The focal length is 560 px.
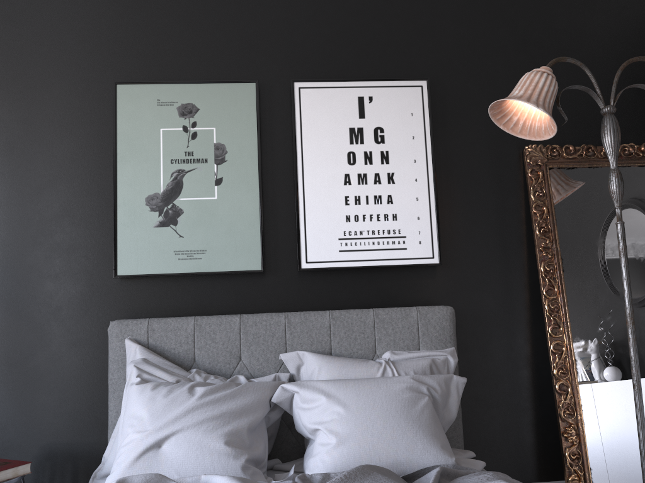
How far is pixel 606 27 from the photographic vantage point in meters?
3.36

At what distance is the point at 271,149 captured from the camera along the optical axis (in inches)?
123

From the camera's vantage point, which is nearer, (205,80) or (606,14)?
(205,80)

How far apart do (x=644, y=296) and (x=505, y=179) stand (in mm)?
987

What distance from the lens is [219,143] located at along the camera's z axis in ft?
10.0

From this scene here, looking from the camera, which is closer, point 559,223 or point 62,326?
point 62,326

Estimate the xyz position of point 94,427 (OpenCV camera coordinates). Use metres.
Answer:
(-1.18, 0.91, 2.89)

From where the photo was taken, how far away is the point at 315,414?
7.68 feet

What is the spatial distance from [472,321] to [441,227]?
1.78 feet

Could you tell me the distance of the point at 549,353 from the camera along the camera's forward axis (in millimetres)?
2986

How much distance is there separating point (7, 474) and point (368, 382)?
59.8 inches

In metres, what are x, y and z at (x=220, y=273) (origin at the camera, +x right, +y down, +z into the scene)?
(-0.54, 0.11, 2.97)

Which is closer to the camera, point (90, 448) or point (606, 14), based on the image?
point (90, 448)

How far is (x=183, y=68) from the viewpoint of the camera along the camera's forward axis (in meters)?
3.14

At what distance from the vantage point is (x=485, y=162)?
321 cm

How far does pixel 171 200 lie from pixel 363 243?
3.47ft

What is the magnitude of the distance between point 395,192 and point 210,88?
118cm

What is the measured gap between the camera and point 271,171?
10.2 feet

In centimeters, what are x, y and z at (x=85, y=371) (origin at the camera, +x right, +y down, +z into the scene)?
(-124, 62, 292)

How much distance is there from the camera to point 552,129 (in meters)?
2.51

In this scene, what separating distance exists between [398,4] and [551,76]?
1187 millimetres
